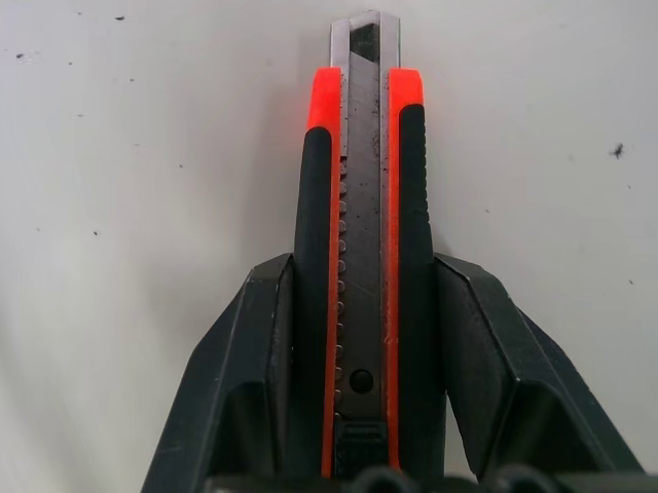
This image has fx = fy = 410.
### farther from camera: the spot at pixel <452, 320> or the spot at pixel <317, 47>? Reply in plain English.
The spot at pixel <317, 47> lies farther out.

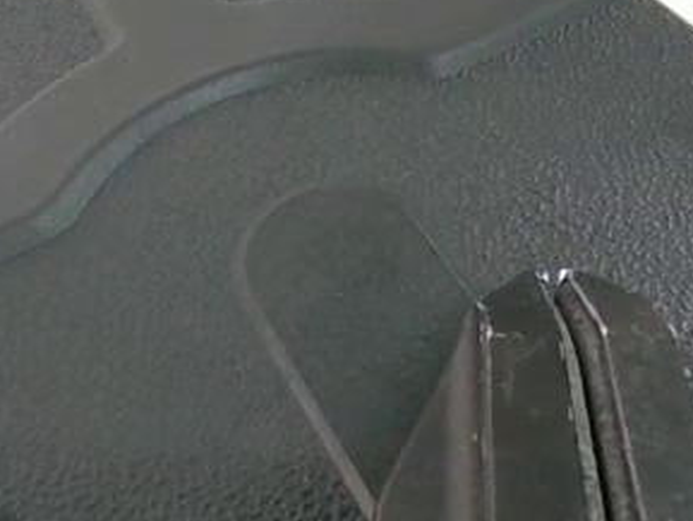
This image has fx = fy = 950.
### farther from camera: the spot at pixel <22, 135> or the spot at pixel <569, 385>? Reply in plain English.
The spot at pixel <22, 135> lies farther out.

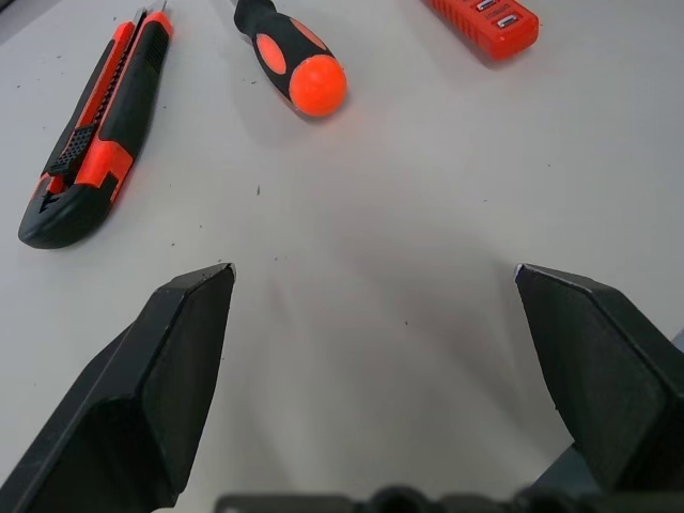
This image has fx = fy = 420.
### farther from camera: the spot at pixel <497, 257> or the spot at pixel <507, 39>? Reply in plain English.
The spot at pixel <507, 39> lies farther out.

